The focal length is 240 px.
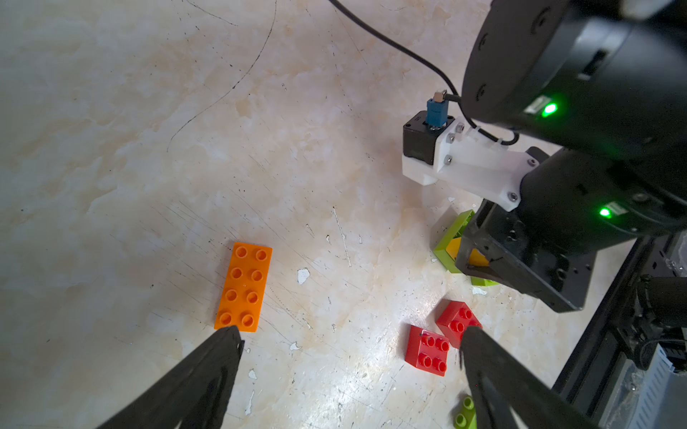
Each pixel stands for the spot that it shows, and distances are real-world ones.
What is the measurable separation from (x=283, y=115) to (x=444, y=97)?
0.530 feet

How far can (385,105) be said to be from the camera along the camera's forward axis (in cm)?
30.1

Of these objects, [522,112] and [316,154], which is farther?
[316,154]

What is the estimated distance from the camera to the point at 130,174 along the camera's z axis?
199mm

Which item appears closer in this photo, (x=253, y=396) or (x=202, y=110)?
(x=253, y=396)

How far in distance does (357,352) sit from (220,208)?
6.88 inches

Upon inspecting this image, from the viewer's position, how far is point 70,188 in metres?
0.184

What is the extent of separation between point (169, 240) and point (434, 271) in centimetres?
25.6

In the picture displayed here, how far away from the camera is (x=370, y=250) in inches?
9.78

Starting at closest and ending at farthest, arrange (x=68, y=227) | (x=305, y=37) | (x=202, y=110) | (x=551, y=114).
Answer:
(x=551, y=114) < (x=68, y=227) < (x=202, y=110) < (x=305, y=37)

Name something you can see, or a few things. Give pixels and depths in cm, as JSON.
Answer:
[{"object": "orange brick", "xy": [243, 286], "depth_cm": 19.5}]

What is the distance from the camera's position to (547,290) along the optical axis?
13.9 centimetres

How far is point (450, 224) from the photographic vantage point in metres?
0.289

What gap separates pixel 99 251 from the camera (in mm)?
181

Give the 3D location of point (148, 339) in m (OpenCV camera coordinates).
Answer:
(-0.146, 0.094, 0.177)

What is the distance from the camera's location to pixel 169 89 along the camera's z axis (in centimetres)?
22.5

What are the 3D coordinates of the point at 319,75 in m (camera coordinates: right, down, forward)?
(-0.032, -0.142, 0.281)

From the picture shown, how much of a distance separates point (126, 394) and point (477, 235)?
26.1cm
